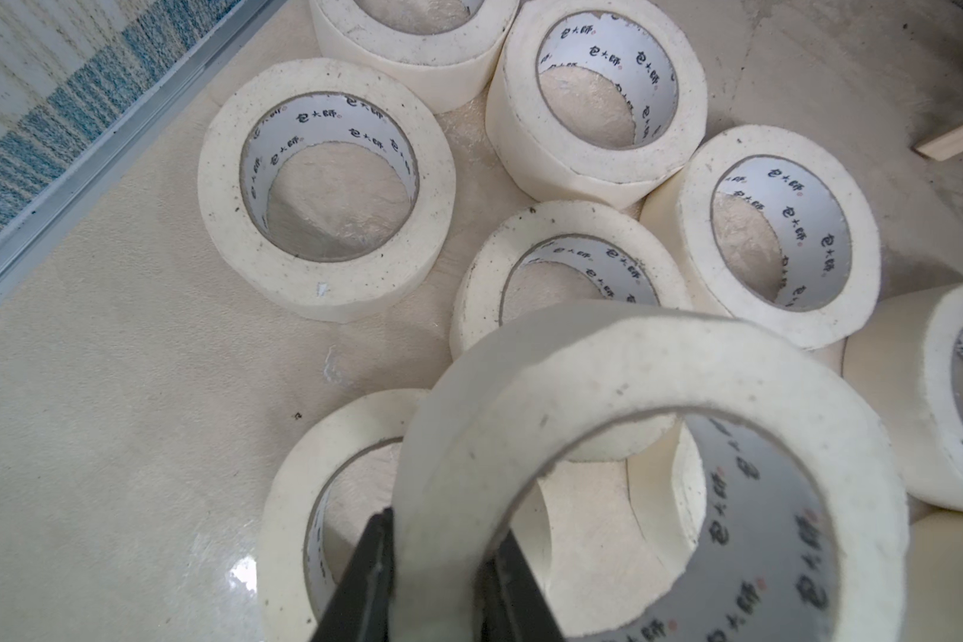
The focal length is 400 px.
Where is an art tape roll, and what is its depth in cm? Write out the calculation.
Position in the image: (318, 100)
Opposite edges: (225, 104), (431, 267)
Apparent size = sqrt((431 - 225)^2 + (267 - 104)^2) = 263 px
True size: about 11.8 cm
Depth = focal length * true size / apparent size = 400 * 11.8 / 263 = 17.9 cm
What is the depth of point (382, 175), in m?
0.225
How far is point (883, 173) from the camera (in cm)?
26.8
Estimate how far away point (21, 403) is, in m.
0.182
